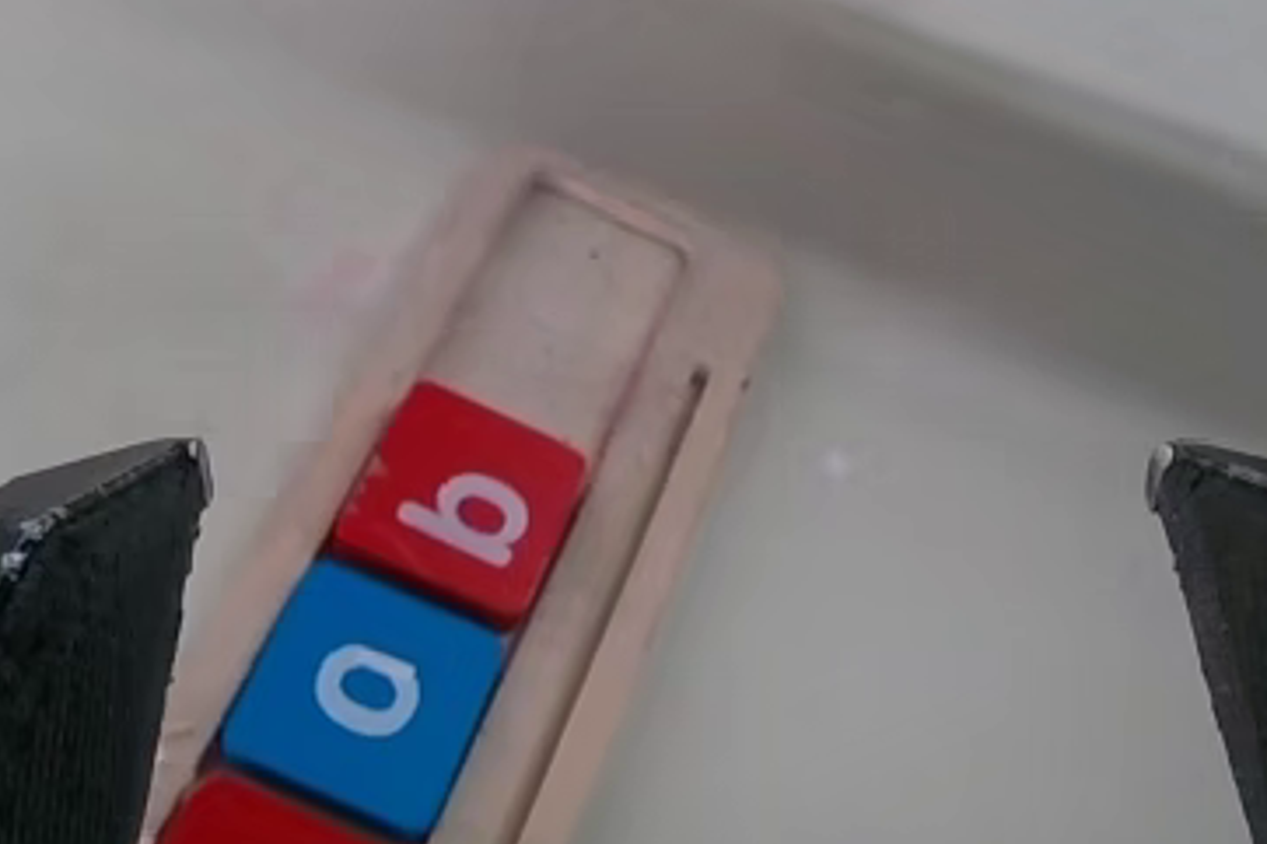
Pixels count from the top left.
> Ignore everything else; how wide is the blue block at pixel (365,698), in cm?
About 3.2 centimetres, judging by the image.
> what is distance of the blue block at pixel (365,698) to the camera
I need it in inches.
Maybe 7.5 inches.
